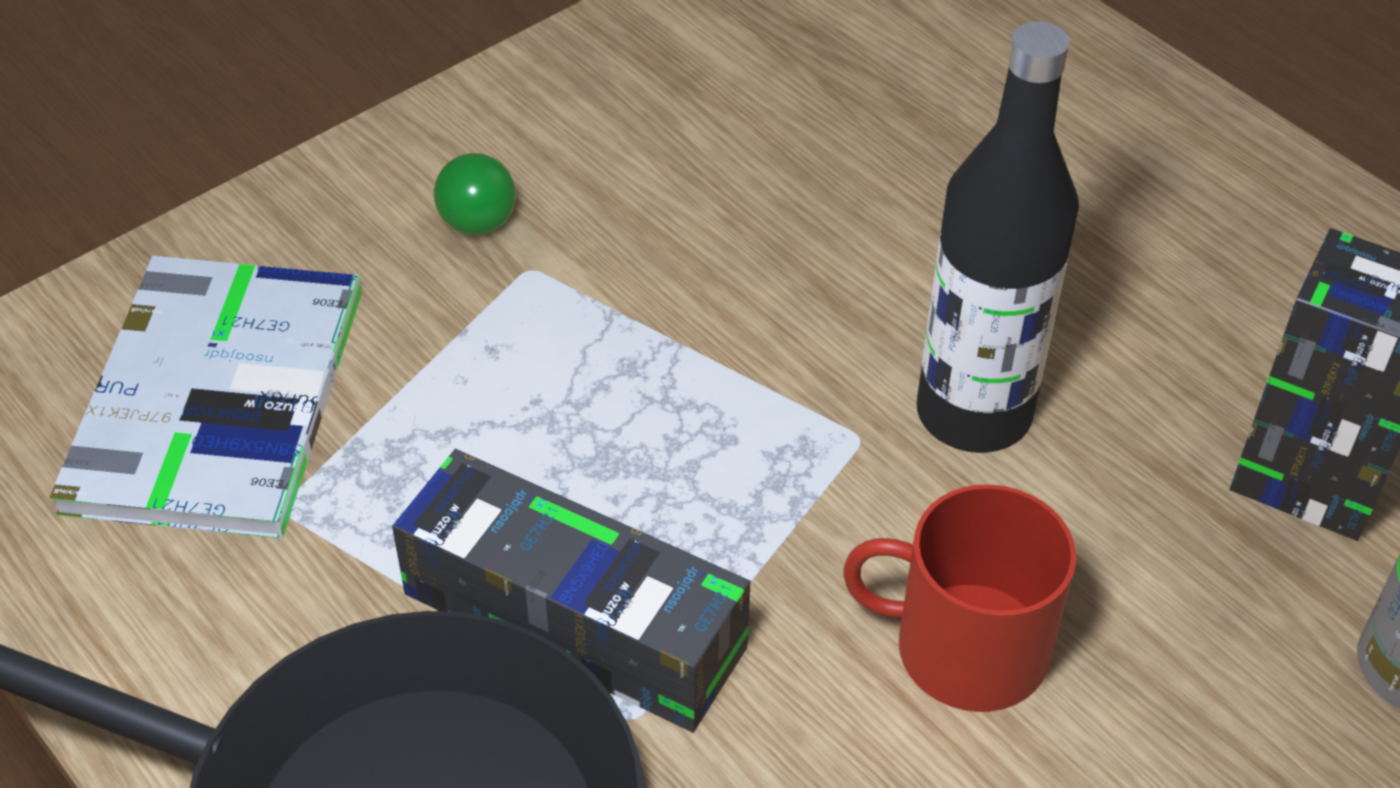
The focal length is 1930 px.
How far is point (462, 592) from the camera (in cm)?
111.3
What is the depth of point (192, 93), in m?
2.511
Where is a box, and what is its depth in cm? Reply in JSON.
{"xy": [1331, 393], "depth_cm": 111.2}
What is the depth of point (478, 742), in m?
1.083
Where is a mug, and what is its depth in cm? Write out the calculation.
Location: (984, 570)
Edge pixels: (900, 652), (1068, 530)
Apparent size = √((1068 − 900)² + (652 − 530)²) = 208 px
True size ≈ 12.1 cm
Distance from the camera = focal length × true size / apparent size = 1930 × 12.1 / 208 = 112.3 cm
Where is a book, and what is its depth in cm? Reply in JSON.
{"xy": [210, 398], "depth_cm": 122.9}
